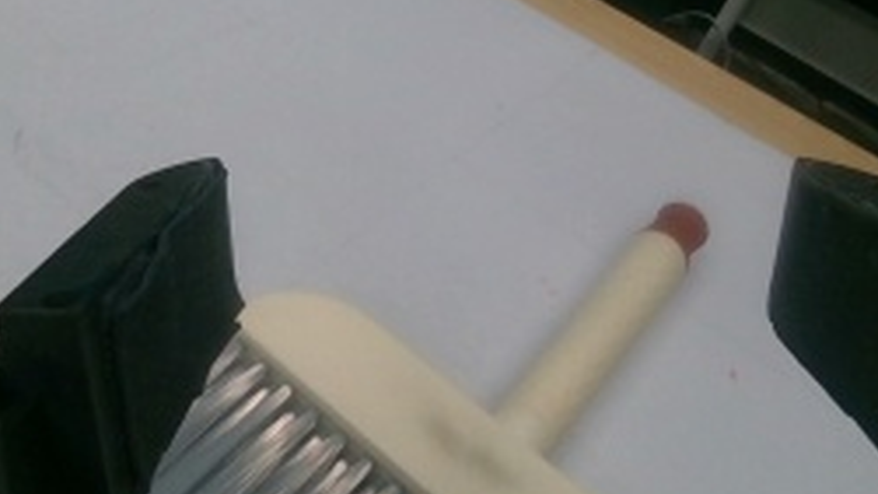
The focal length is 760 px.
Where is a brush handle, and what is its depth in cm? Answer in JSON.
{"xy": [540, 411], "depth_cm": 22.5}
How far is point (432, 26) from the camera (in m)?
0.399
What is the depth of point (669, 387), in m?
0.263
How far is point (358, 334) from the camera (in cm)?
21.5
